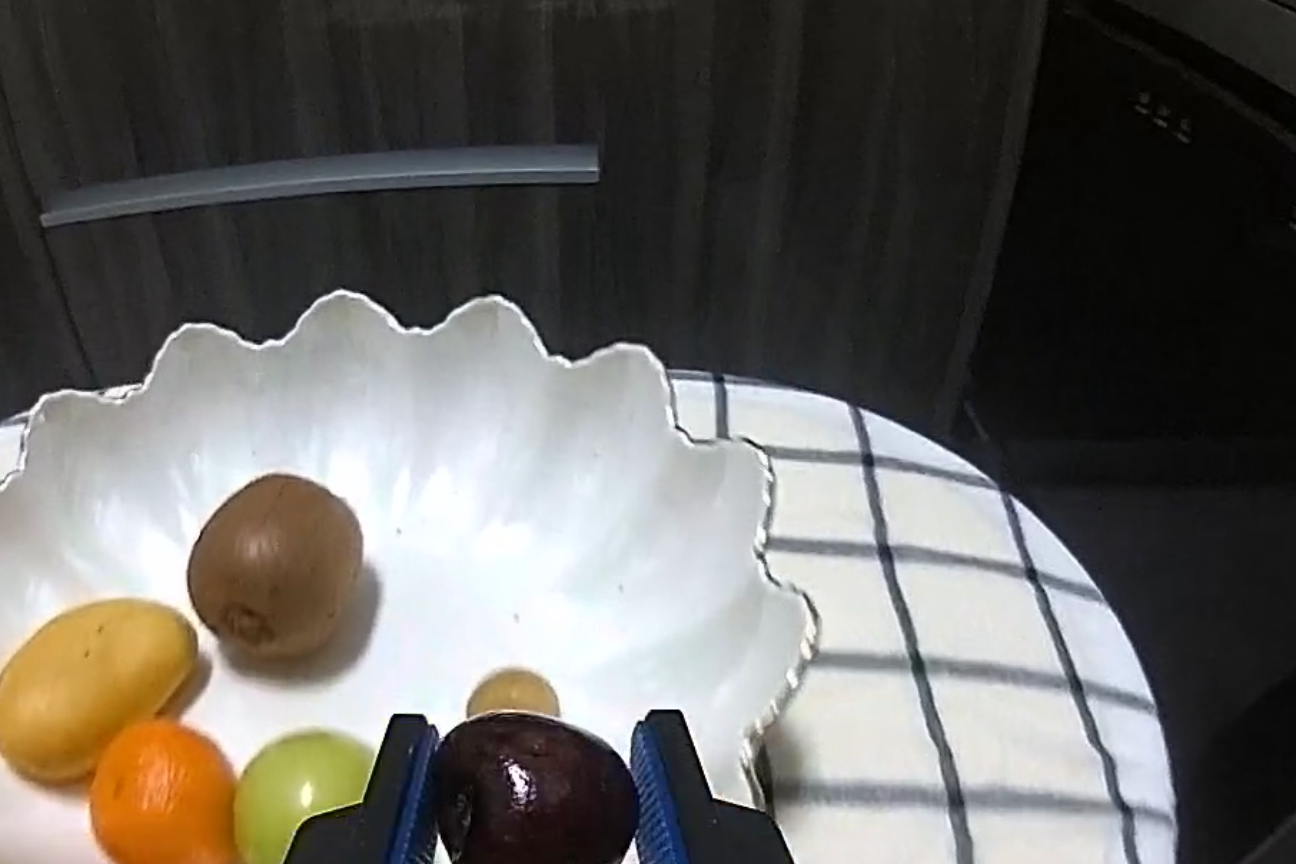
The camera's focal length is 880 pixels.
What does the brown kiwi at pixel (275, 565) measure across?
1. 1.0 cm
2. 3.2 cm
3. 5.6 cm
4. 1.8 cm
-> 3. 5.6 cm
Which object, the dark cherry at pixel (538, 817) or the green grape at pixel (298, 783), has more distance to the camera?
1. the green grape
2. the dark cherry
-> 1. the green grape
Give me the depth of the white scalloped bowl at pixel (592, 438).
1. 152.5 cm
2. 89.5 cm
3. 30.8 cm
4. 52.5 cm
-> 3. 30.8 cm
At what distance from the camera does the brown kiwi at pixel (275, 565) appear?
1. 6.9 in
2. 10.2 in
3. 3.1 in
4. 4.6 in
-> 2. 10.2 in
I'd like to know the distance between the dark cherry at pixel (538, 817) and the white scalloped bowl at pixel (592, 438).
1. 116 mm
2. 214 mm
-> 2. 214 mm
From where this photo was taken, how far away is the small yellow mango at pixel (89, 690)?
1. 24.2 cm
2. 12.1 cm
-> 1. 24.2 cm
